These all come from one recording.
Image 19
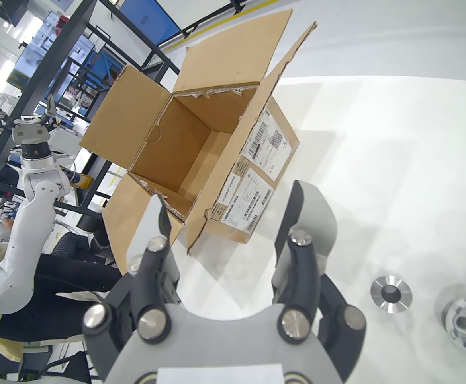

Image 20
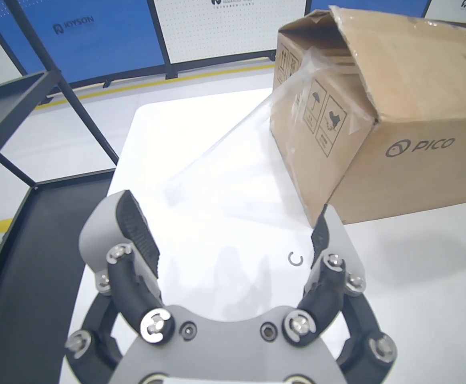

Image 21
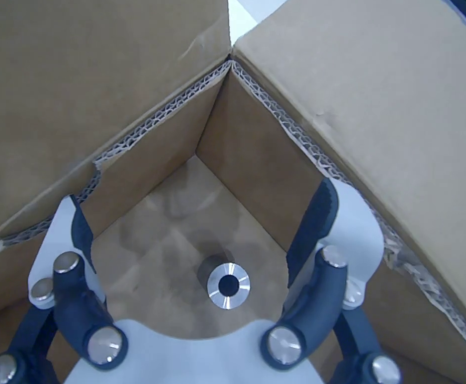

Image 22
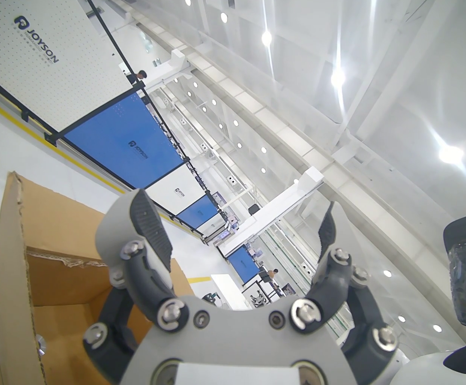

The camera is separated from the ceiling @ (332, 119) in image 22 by 483.7 cm.
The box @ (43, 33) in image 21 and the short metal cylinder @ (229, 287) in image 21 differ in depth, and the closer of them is the box.
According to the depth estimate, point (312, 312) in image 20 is 6.2 cm from the camera.
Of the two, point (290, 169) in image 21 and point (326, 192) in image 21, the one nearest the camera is point (326, 192) in image 21.
